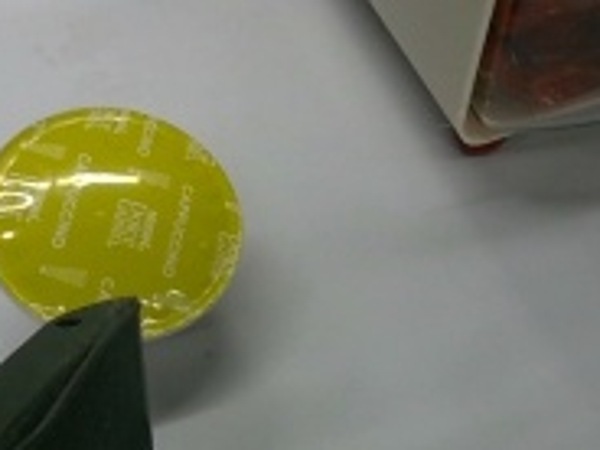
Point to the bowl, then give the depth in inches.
I'd need a view that shows the bowl, and this one doesn't.

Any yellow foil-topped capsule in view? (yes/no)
Yes.

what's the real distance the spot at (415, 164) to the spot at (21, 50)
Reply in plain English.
The direct distance between the spot at (415, 164) and the spot at (21, 50) works out to 5.3 inches.

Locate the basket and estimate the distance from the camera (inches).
This photo doesn't show any basket.

